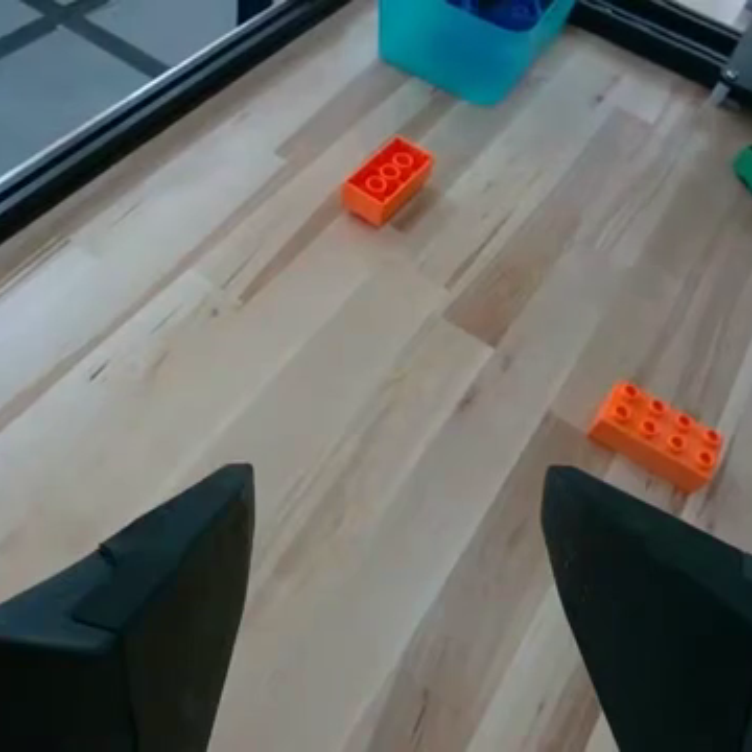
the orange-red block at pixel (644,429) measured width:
3.5 centimetres
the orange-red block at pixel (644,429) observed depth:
36.0 centimetres
